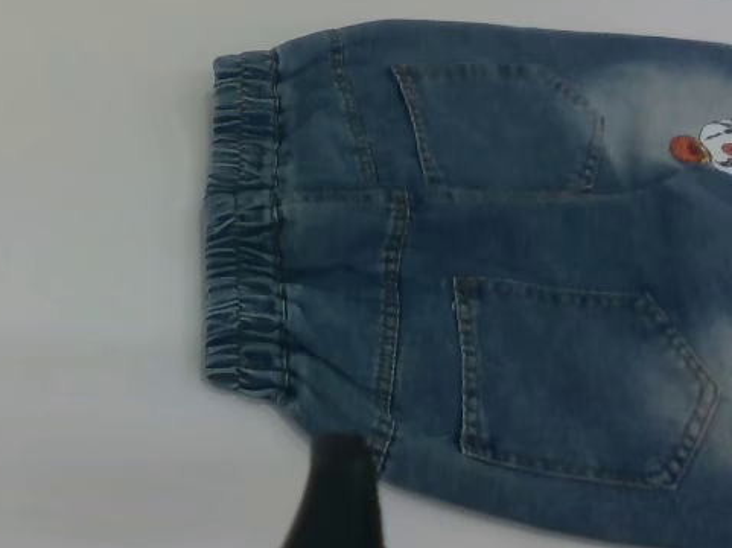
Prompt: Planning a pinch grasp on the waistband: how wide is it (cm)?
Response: 4.0

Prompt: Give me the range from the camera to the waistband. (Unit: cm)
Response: 52.0

